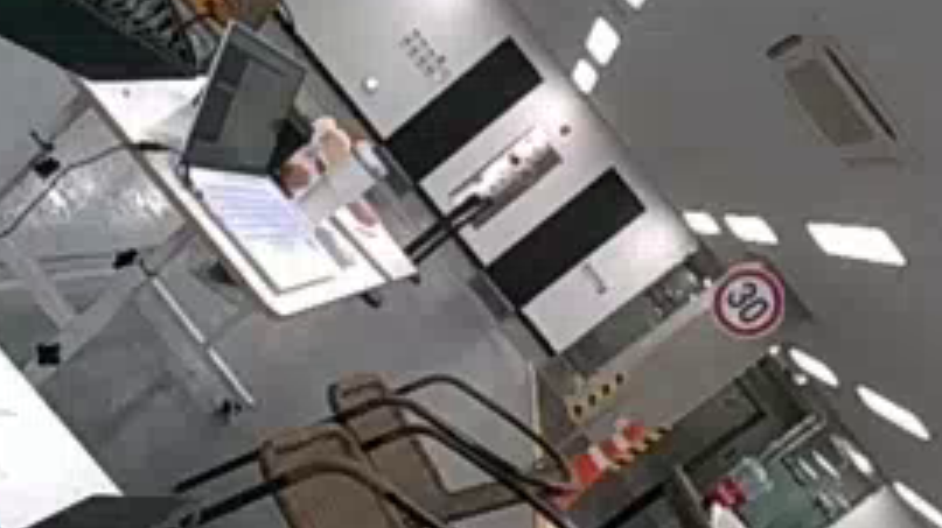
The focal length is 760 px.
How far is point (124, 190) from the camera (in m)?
2.88
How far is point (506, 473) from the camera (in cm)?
166.1
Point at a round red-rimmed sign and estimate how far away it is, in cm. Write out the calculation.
Position in the image: (747, 302)
Opposite edges: (747, 264), (747, 337)
Apparent span = 337 − 264 = 73 px
Real span ≈ 46.6 cm
Distance = focal length × real span / apparent span = 760 × 46.6 / 73 = 485.2 cm
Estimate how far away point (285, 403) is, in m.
2.72
